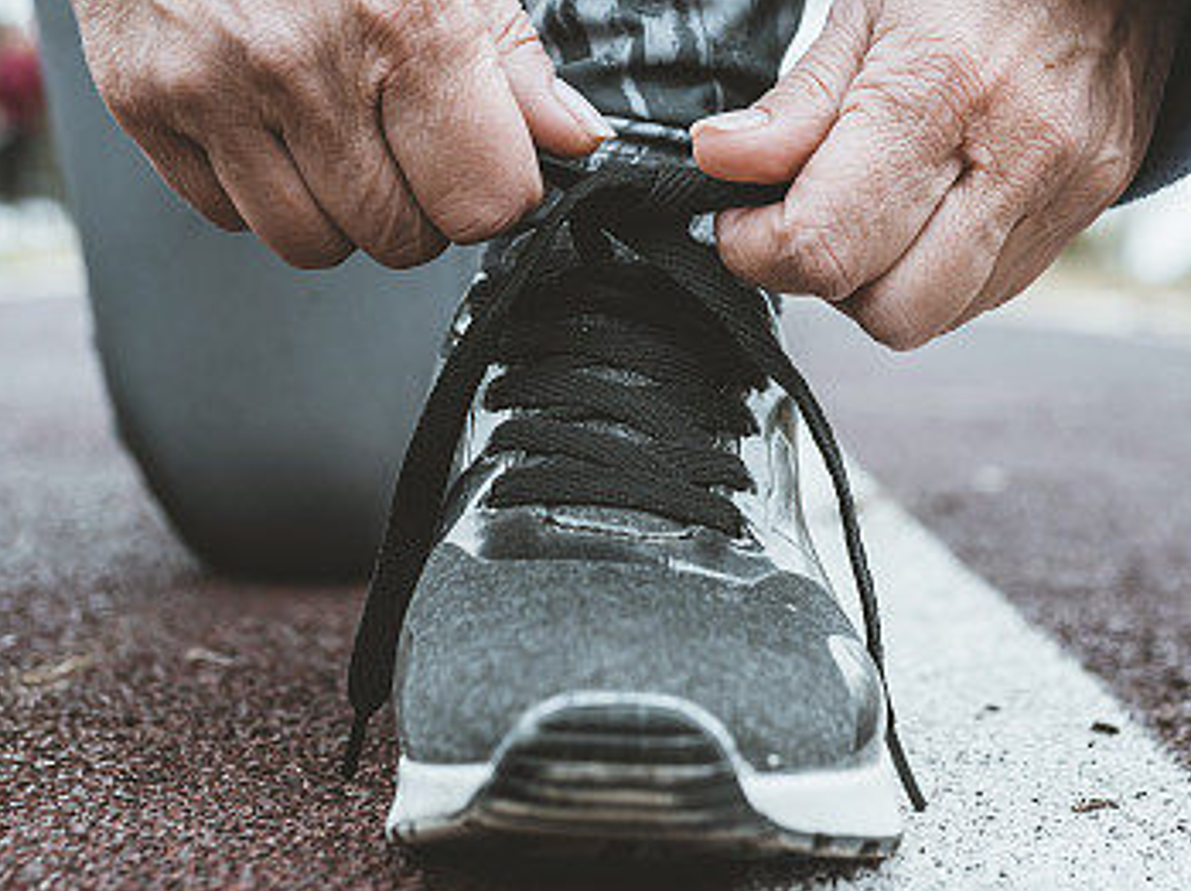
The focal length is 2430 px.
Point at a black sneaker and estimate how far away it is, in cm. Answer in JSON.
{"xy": [626, 554], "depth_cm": 52.6}
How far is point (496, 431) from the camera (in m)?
0.562
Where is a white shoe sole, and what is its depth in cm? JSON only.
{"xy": [643, 786], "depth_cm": 46.5}
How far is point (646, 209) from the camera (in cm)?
55.2
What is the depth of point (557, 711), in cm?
46.8
